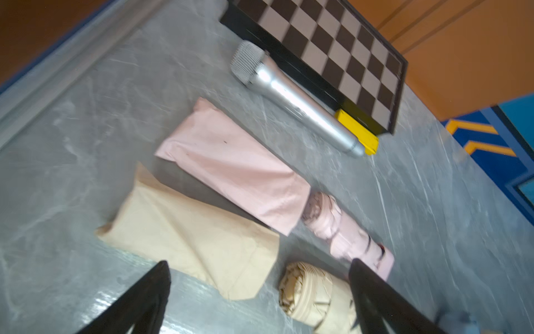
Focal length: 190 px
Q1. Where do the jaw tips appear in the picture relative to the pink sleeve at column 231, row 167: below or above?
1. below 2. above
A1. 1

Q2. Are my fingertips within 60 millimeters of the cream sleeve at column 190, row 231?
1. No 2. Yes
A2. 1

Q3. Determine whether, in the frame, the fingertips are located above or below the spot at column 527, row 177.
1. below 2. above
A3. 1

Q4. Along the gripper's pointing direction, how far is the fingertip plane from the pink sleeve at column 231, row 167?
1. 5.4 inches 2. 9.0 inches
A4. 1

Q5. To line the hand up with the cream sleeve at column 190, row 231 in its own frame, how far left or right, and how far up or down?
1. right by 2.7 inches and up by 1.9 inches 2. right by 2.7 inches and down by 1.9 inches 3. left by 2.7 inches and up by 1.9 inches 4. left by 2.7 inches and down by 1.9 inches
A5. 4

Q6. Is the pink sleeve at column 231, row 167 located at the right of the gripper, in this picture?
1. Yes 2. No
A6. 2

